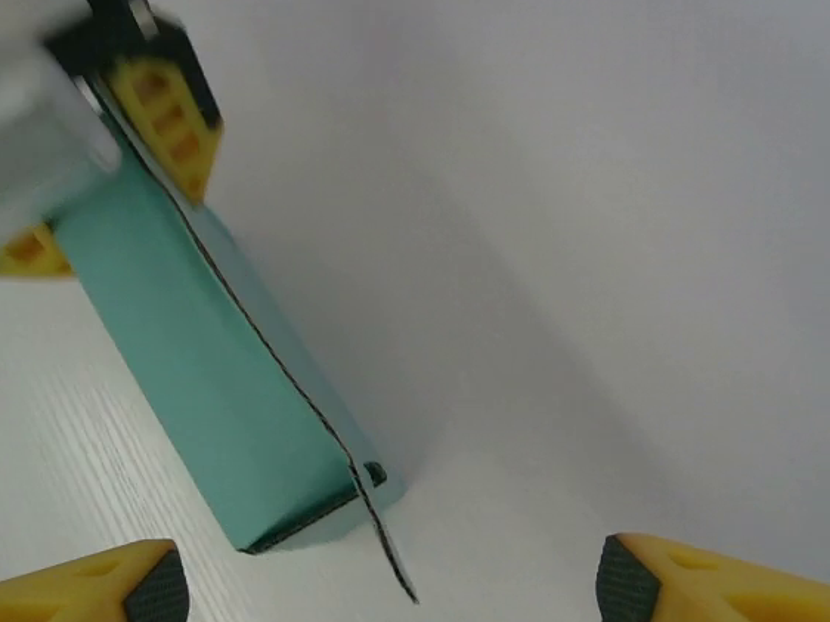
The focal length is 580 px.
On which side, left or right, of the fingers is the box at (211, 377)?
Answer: left
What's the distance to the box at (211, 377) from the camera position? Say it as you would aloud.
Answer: sixteen centimetres
